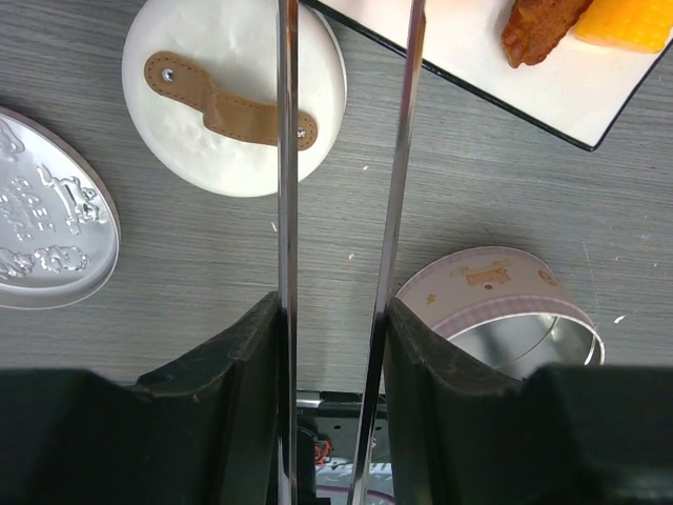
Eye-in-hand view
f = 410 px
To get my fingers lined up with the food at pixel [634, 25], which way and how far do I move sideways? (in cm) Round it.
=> 13 cm right.
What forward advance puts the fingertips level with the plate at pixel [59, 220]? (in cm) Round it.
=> 9 cm.
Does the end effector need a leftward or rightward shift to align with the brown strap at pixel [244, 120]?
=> Left.
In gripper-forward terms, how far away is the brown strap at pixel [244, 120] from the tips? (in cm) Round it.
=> 8 cm.
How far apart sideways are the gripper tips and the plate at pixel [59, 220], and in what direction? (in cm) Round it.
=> 17 cm left.
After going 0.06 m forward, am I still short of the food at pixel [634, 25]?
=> Yep.
